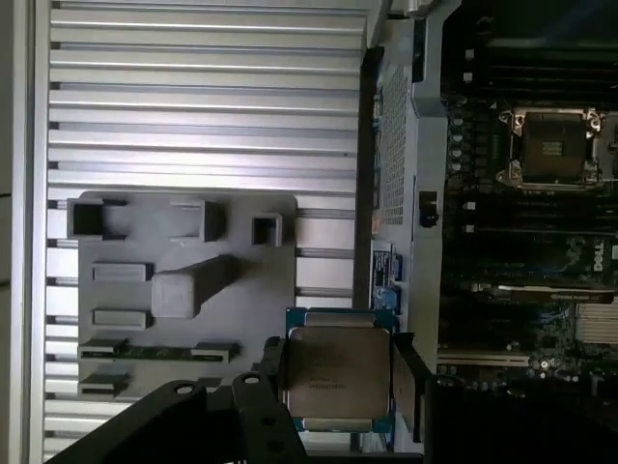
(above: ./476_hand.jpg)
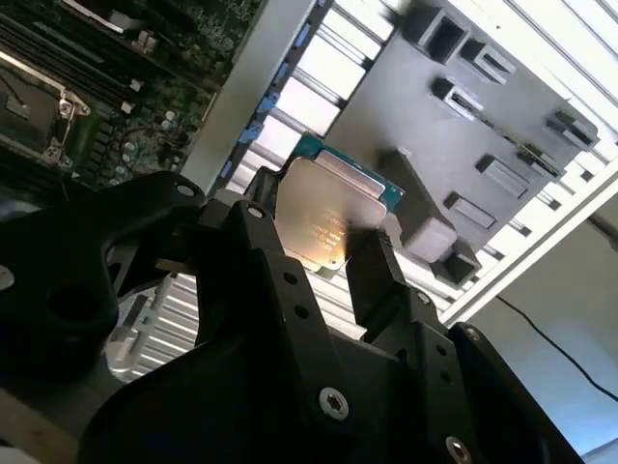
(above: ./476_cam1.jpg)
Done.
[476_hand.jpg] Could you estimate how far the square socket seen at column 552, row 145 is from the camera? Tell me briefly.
I'd estimate 0.352 m.

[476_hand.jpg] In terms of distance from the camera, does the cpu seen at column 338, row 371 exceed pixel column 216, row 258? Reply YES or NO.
NO

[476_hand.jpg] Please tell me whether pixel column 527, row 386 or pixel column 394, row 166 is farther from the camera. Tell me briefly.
That's pixel column 527, row 386.

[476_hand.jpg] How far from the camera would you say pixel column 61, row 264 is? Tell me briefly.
About 0.388 m.

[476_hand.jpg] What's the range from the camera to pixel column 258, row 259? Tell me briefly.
Approximately 0.378 m.

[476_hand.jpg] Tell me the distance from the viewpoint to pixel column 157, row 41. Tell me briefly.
Looks like 0.378 m.

